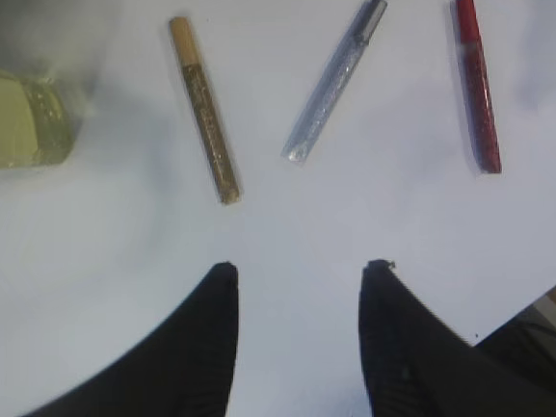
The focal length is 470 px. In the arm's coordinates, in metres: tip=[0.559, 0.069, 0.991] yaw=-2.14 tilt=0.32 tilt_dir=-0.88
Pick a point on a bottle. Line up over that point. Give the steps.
Bottle: at (26, 123)
Where the gripper would land: (265, 194)
Offset right in the picture ≈ -0.131 m
Offset up in the picture ≈ 0.047 m
Picture right, in the arm's axes = (cos(yaw), sin(yaw)) = (cos(-2.14), sin(-2.14)) = (-0.539, -0.842)
Picture up, in the arm's axes = (-sin(yaw), cos(yaw)) = (0.842, -0.539)
Move = offset right × picture right + offset up × picture up = -0.131 × (-0.539, -0.842) + 0.047 × (0.842, -0.539) = (0.110, 0.085) m
Target = tip + move = (0.559, 0.069) + (0.110, 0.085) = (0.669, 0.154) m
Length of the move = √(0.110² + 0.085²) = 0.139 m
Already lined up (within 0.02 m)? 0.139 ≥ 0.02, so no
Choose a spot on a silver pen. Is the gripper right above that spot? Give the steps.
Silver pen: at (350, 51)
Where the gripper would land: (265, 194)
Offset right in the picture ≈ 0.060 m
Offset up in the picture ≈ 0.103 m
Picture right, in the arm's axes = (cos(yaw), sin(yaw)) = (cos(-2.14), sin(-2.14)) = (-0.539, -0.842)
Picture up, in the arm's axes = (-sin(yaw), cos(yaw)) = (0.842, -0.539)
Move = offset right × picture right + offset up × picture up = 0.060 × (-0.539, -0.842) + 0.103 × (0.842, -0.539) = (0.054, -0.106) m
Target = tip + move = (0.559, 0.069) + (0.054, -0.106) = (0.613, -0.037) m
Length of the move = √(0.054² + (-0.106)²) = 0.119 m
Lined up (within 0.02 m)? 0.119 ≥ 0.02, so no
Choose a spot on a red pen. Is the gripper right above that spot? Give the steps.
Red pen: at (478, 91)
Where the gripper would land: (265, 194)
Offset right in the picture ≈ 0.155 m
Offset up in the picture ≈ 0.075 m
Picture right, in the arm's axes = (cos(yaw), sin(yaw)) = (cos(-2.14), sin(-2.14)) = (-0.539, -0.842)
Picture up, in the arm's axes = (-sin(yaw), cos(yaw)) = (0.842, -0.539)
Move = offset right × picture right + offset up × picture up = 0.155 × (-0.539, -0.842) + 0.075 × (0.842, -0.539) = (-0.020, -0.171) m
Target = tip + move = (0.559, 0.069) + (-0.020, -0.171) = (0.539, -0.102) m
Length of the move = √((-0.020)² + (-0.171)²) = 0.172 m
Lined up (within 0.02 m)? 0.172 ≥ 0.02, so no
